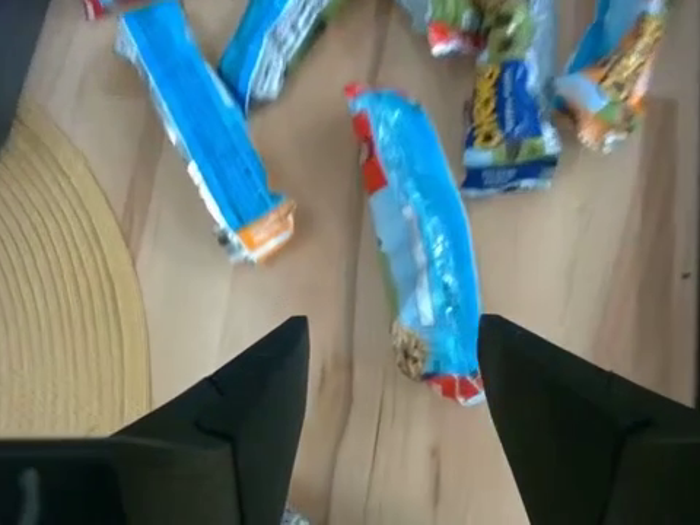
distance the blue bar at (x=419, y=298) to the spot at (x=394, y=61) ... 0.111 m
depth of the blue bar at (x=419, y=298) ... 0.169 m
the spot at (x=333, y=416) ↔ the spot at (x=26, y=145) distance ... 0.189 m
